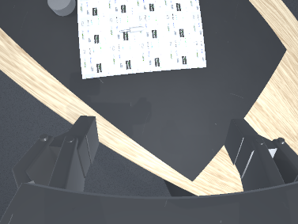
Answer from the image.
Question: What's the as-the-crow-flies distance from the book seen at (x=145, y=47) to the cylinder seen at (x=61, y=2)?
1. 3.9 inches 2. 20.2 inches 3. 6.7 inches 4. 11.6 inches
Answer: 3. 6.7 inches

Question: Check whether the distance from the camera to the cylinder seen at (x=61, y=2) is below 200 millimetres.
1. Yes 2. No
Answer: 2. No

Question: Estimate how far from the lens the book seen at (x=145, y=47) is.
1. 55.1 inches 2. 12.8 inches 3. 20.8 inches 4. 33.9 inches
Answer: 2. 12.8 inches

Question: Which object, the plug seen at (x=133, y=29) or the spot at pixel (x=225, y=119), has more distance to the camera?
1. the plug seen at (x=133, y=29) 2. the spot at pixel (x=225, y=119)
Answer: 2. the spot at pixel (x=225, y=119)

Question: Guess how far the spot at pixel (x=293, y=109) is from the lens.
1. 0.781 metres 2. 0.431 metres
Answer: 2. 0.431 metres

